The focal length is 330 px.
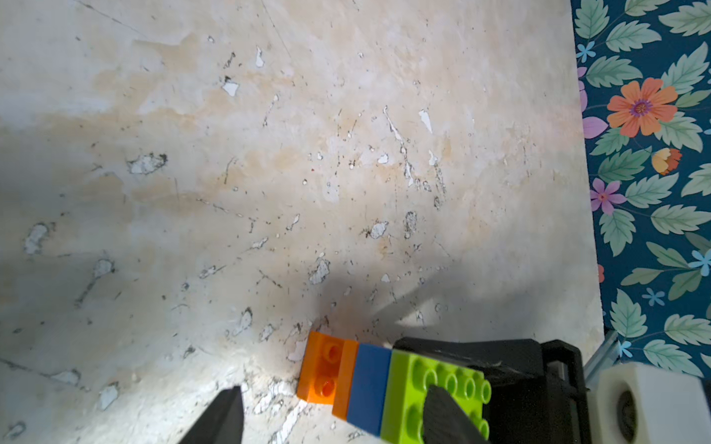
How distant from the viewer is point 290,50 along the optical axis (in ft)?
0.61

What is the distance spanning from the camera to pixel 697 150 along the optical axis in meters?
0.55

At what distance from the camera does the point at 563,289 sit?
469mm

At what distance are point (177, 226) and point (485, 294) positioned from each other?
0.900 feet

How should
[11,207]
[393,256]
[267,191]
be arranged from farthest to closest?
1. [393,256]
2. [267,191]
3. [11,207]

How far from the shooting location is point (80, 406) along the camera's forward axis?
115 mm

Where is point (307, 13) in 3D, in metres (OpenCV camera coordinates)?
(-0.029, -0.116, 0.194)

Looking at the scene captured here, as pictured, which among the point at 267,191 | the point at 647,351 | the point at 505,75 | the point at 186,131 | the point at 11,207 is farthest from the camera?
the point at 647,351

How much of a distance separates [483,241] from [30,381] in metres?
0.32

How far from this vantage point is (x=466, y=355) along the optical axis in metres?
0.19

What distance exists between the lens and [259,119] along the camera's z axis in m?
0.17

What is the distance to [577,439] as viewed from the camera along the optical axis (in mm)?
187

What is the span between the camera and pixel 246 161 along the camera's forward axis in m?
0.16

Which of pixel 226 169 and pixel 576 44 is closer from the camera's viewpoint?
pixel 226 169

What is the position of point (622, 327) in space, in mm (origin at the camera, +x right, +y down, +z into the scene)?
(482, 179, 639)

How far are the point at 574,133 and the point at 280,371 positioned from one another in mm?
580

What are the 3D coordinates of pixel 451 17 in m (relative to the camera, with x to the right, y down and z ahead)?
(0.088, -0.177, 0.309)

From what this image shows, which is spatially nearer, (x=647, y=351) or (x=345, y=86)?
(x=345, y=86)

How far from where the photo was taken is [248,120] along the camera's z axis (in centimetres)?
16.5

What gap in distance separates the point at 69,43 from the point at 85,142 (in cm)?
3.5

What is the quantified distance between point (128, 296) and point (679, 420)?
0.646 ft

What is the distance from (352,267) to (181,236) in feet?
0.33

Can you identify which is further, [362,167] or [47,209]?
[362,167]
